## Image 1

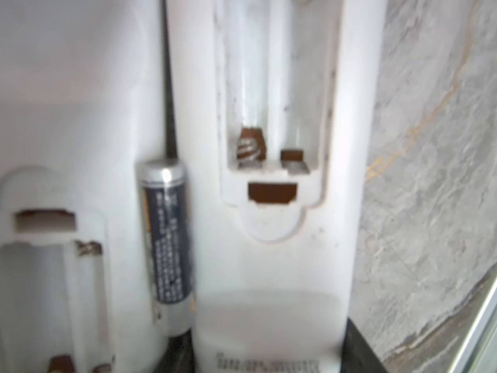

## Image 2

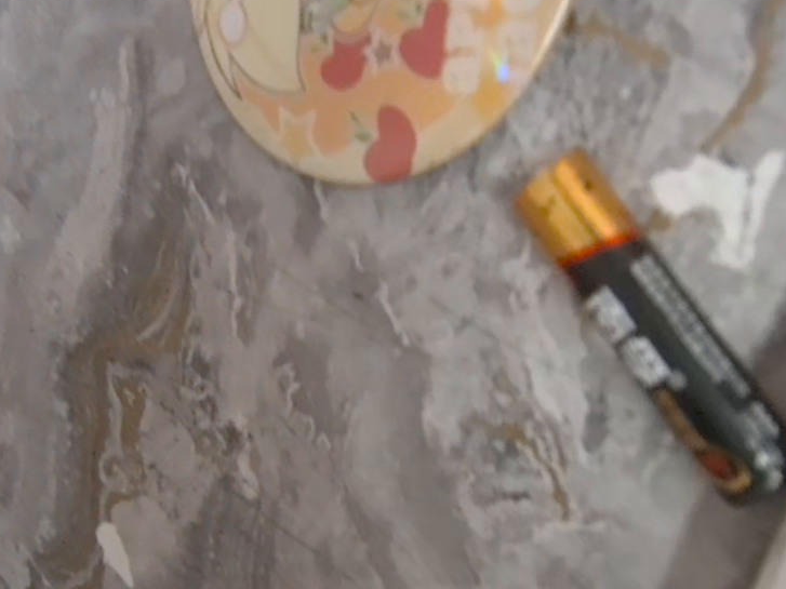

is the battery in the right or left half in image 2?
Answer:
Right
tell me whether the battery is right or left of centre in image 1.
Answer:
Left
